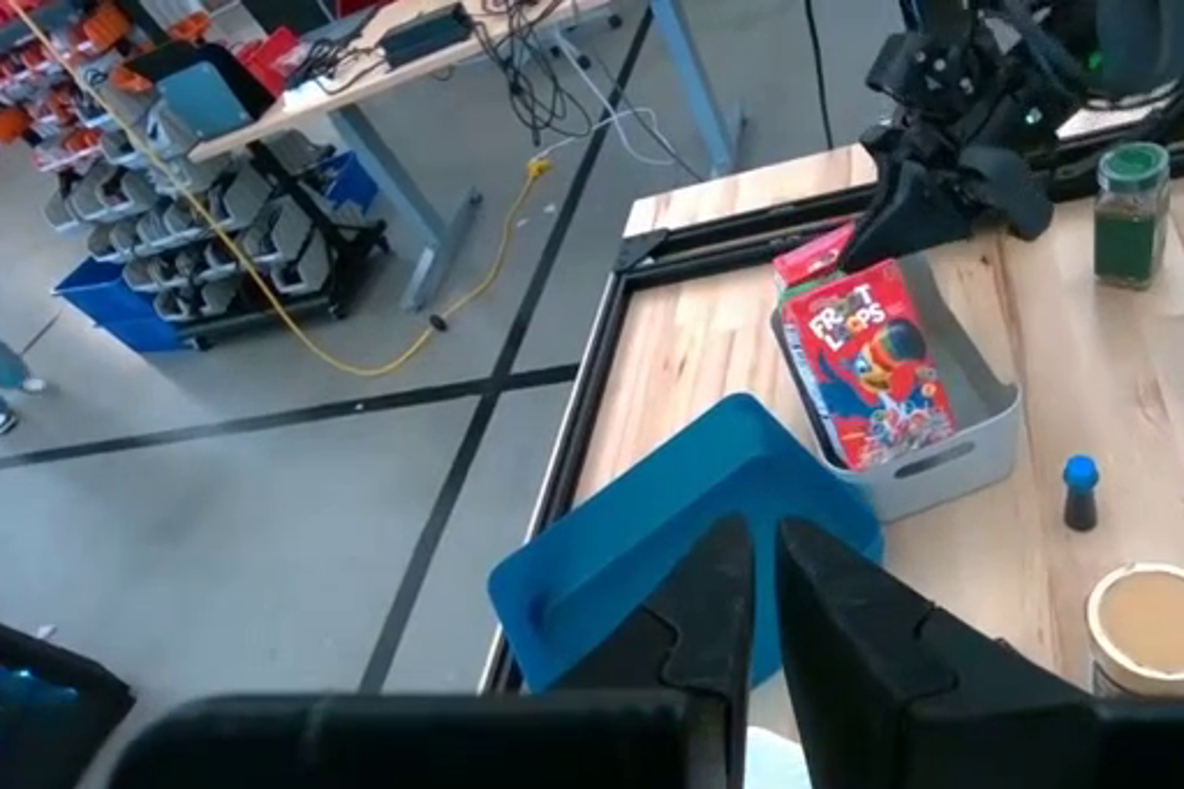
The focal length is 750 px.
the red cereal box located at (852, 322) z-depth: 47 centimetres
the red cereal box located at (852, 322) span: 12 centimetres
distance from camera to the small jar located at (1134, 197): 54 centimetres
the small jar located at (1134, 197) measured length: 11 centimetres
